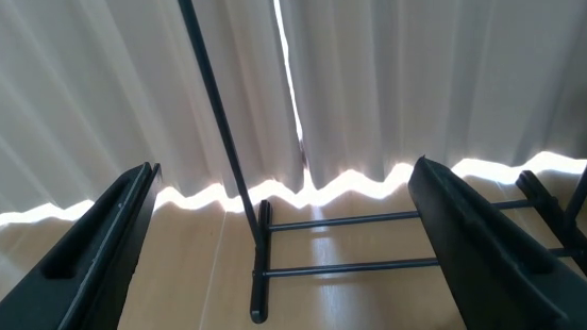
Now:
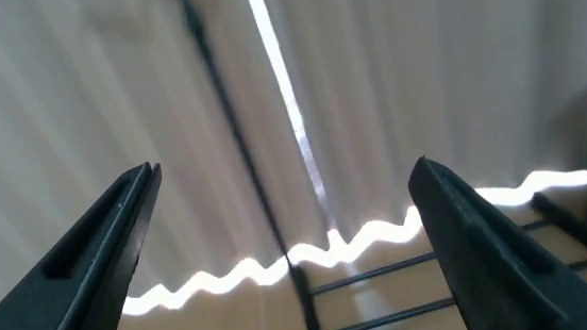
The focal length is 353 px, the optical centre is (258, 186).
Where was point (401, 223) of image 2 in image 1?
[381, 180]
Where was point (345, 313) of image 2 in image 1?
[298, 254]
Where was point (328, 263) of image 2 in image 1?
[296, 203]
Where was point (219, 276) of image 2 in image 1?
[186, 195]
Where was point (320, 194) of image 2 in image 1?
[300, 135]
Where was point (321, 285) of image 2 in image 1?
[283, 223]
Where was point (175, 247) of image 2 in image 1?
[149, 158]
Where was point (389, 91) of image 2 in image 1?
[397, 27]
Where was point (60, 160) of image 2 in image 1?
[30, 43]
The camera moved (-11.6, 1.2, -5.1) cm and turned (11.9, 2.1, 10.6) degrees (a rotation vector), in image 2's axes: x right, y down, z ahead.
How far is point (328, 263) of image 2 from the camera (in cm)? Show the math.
In image 1: (296, 203)
Lens distortion: small
Without the rotation = (296, 203) rotated by (-11.9, -2.1, -10.6) degrees = (293, 271)
Disparity in x = 293 - 328 = -35 px
Pixels from centre = 293 - 258 = 35 px
Depth = (focal length * move right - pixels from centre * move ahead) / disparity = (353 * (-11.6) - 35 * (-5.1)) / (-35) = (-4094.8 - (-178.5)) / (-35) = -3916.3 / (-35) = 111.9 cm
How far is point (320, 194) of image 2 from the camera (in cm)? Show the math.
In image 1: (300, 135)
Lens distortion: small
Without the rotation = (300, 135) rotated by (-11.9, -2.1, -10.6) degrees = (283, 203)
Disparity in x = 283 - 320 = -37 px
Pixels from centre = 283 - 258 = 25 px
Depth = (focal length * move right - pixels from centre * move ahead) / disparity = (353 * (-11.6) - 25 * (-5.1)) / (-37) = (-4094.8 - (-127.5)) / (-37) = -3967.3 / (-37) = 107.2 cm
